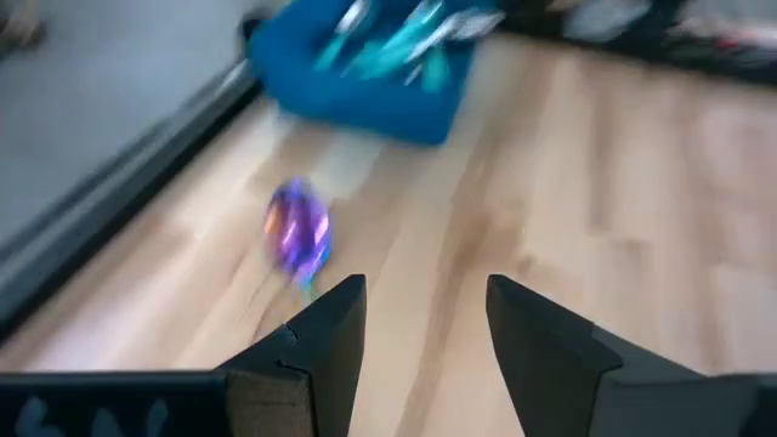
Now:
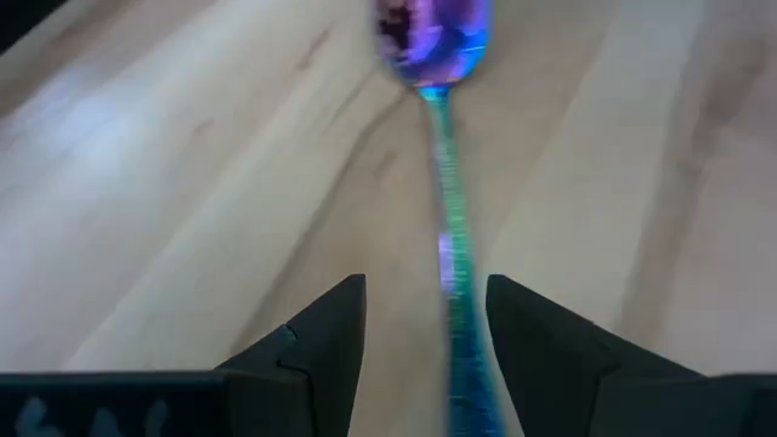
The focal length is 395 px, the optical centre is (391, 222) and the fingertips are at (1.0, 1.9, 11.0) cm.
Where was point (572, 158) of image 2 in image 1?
[382, 301]
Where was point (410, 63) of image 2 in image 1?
[291, 261]
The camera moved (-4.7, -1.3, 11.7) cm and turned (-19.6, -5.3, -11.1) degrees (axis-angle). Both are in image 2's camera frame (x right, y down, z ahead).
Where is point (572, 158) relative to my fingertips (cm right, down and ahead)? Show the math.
In image 1: (382, 301)
Lens distortion: small
Without the rotation = (382, 301) rotated by (19.6, 5.3, 11.1) degrees = (417, 166)
Parallax in x = 417 - 572 = -155 px
Pixels from centre = 417 - 391 = 26 px
Depth = (focal length * move right - pixels from centre * move ahead) / parallax = (395 * (-4.7) - 26 * 11.7) / (-155) = (-1856.5 - 304.2) / (-155) = -2160.7 / (-155) = 13.9 cm
Right of the camera = (x - centre x) * depth / focal length = (572 - 391) * 13.9 / 395 = 6.4 cm
Down from the camera = (y - centre y) * depth / focal length = (158 - 222) * 13.9 / 395 = -2.3 cm
Offset = (right, down, depth) - fingertips = (6.4, -2.3, 13.9) - (1.0, 1.9, 11.0) = (5.4, -4.2, 2.9) cm
Between the fingers? no
